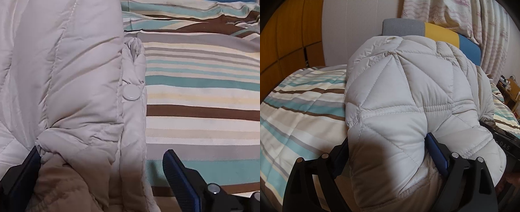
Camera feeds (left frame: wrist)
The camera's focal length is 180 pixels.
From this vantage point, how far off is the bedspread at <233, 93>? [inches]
It's roughly 7.8 in from the lens.
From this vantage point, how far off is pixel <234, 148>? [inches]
It's roughly 5.7 in from the lens.
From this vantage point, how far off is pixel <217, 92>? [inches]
It's roughly 7.9 in from the lens.
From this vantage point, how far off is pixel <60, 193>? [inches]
It's roughly 3.1 in from the lens.
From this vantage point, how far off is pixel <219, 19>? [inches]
It's roughly 25.8 in from the lens.
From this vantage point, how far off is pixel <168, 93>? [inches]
It's roughly 7.9 in from the lens.
